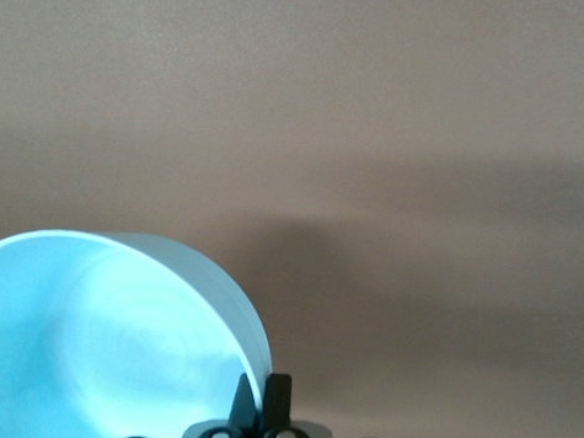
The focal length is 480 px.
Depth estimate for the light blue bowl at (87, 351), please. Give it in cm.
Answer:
18.1 centimeters
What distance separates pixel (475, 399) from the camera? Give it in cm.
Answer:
27.3 centimeters
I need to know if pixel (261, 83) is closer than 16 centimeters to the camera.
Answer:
no
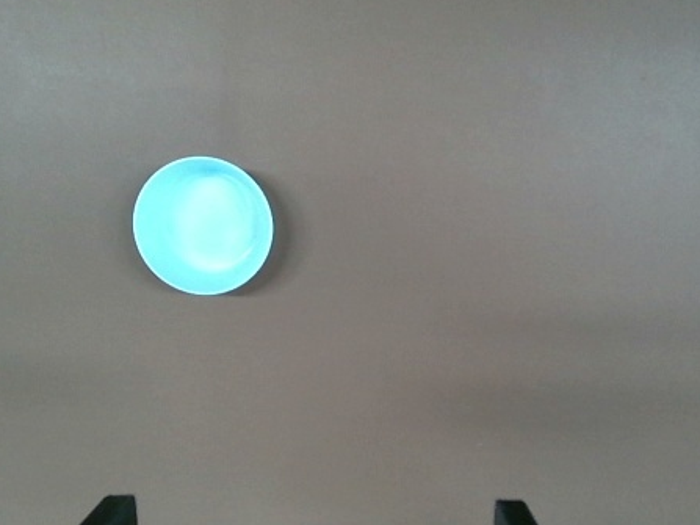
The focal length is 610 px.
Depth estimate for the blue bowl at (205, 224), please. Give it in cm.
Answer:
56.7 centimeters
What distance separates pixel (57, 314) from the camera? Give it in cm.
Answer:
57.7 centimeters
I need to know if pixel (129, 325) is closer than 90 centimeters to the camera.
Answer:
yes
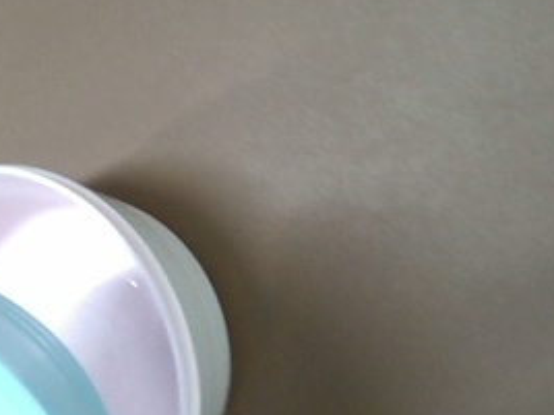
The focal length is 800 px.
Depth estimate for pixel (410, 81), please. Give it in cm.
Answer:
22.3 centimeters
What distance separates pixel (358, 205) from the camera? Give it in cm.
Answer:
22.9 centimeters
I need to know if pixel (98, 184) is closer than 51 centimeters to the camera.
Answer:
yes
